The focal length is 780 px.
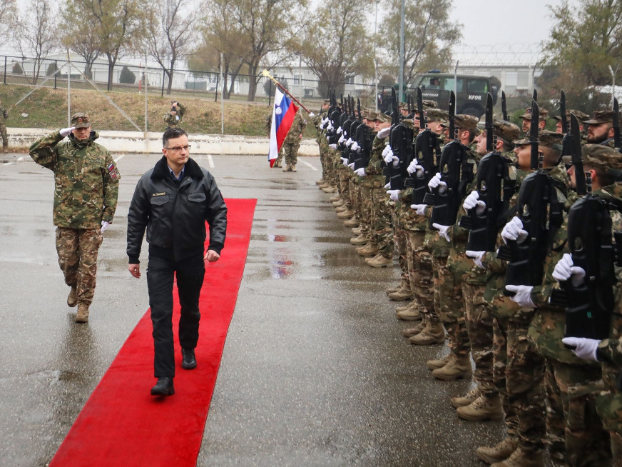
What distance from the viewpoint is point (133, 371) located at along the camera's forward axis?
6.15 metres

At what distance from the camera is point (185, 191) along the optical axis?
5.87m

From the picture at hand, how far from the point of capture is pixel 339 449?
4887 mm

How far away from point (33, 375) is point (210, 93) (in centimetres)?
3401

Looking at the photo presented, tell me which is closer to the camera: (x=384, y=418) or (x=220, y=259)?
(x=384, y=418)

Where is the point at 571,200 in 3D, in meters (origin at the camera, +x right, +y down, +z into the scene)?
(1.55, -0.20, 4.64)

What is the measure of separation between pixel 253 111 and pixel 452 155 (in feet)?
105

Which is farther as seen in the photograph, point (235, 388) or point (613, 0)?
point (613, 0)

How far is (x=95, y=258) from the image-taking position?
24.8 feet

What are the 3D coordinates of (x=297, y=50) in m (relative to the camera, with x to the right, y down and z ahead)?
(-0.81, -10.65, 45.50)

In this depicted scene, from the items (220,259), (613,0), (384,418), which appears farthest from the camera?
(613,0)

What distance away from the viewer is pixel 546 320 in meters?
4.15

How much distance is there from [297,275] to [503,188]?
4.72m

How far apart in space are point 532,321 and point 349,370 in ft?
7.46

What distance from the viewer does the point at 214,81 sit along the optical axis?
127 ft

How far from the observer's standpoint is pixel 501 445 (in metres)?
4.75

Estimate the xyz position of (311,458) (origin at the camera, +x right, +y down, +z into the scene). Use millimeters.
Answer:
(2, 1370, 4762)

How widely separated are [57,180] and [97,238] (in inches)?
27.0

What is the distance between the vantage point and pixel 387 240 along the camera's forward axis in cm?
1035

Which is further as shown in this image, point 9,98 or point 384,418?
point 9,98

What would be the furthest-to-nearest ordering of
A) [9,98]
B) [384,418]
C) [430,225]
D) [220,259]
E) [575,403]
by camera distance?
[9,98]
[220,259]
[430,225]
[384,418]
[575,403]

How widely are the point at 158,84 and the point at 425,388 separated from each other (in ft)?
118

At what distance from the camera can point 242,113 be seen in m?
37.2
